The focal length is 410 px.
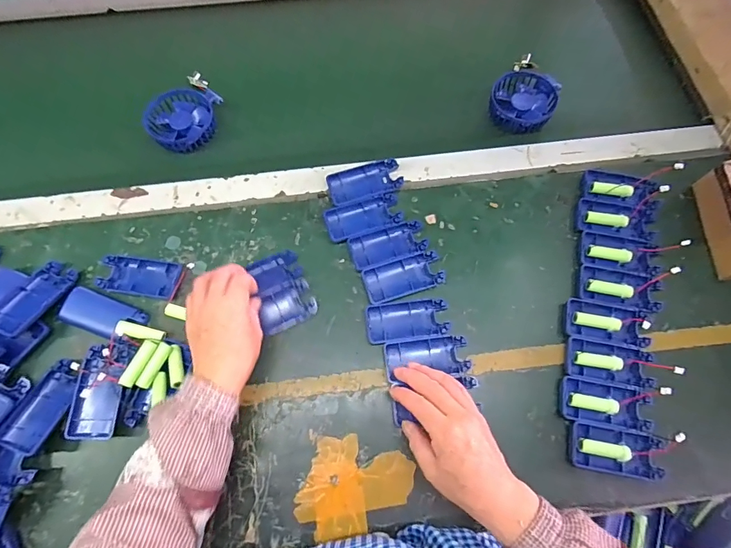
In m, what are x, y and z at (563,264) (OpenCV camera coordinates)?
(0.243, -0.011, 0.501)

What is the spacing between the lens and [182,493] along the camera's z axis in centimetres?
34.3

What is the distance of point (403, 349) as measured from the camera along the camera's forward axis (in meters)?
0.462

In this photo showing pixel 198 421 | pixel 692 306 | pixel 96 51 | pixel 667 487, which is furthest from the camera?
pixel 96 51

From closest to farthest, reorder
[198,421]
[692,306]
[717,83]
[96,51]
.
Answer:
[198,421], [692,306], [717,83], [96,51]

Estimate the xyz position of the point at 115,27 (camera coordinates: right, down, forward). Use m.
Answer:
(-0.438, -0.434, 0.717)

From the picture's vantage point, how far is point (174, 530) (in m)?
0.333

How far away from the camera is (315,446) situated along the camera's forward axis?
435 millimetres

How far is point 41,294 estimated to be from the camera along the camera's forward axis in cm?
47.9

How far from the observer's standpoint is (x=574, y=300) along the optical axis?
474mm

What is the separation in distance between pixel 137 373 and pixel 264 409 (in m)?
0.138

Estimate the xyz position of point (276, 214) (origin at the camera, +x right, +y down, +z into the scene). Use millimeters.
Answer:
(-114, -77, 524)

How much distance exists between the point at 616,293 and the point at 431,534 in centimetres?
33.4

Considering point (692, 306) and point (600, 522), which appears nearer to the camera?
point (692, 306)

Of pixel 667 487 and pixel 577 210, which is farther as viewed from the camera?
pixel 577 210

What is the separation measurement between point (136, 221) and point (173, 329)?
0.154 m

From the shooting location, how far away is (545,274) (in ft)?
1.627

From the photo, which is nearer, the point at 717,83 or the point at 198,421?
the point at 198,421

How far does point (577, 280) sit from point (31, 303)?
64.2 centimetres

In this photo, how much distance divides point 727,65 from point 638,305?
1.214 ft

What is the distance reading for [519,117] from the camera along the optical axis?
1.825ft

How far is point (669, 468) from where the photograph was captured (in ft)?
1.362

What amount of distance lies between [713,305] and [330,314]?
457 millimetres
